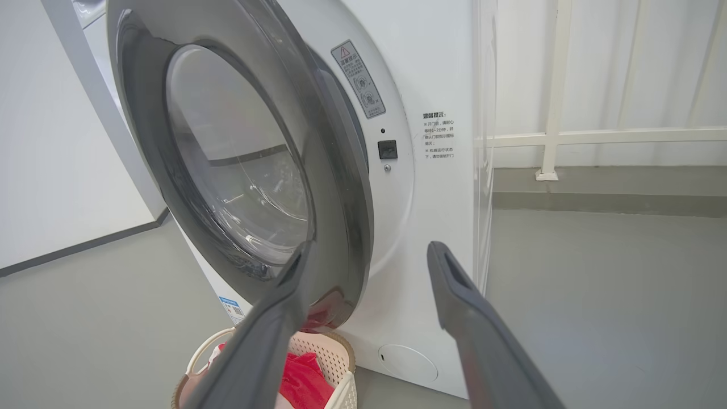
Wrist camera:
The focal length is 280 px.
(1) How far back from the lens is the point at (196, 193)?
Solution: 466 millimeters
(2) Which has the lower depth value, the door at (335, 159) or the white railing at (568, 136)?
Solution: the door
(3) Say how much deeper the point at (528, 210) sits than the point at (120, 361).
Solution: 289 millimeters
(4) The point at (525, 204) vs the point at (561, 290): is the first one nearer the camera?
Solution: no
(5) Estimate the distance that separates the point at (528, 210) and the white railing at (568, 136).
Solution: 270 millimeters
